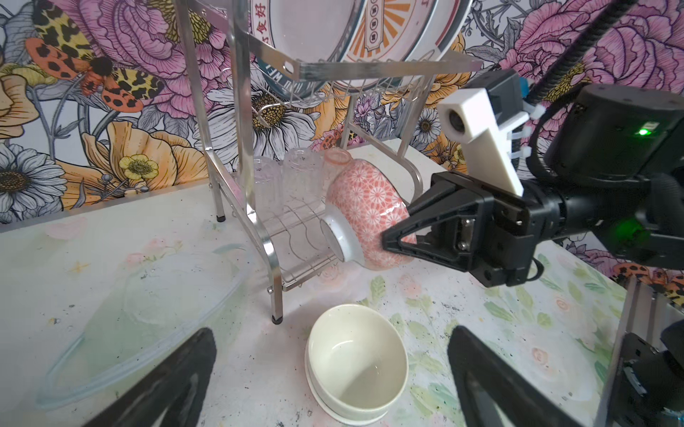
Direction to move the gripper sideways, away from the cream bowl near <357, 362>: left.
In image terms, to be aligned with the gripper, the pink patterned bowl near <364, 203> must travel to the left.
In distance from the camera, the pink patterned bowl near <364, 203> compared with the cream bowl near <357, 362> is closer.
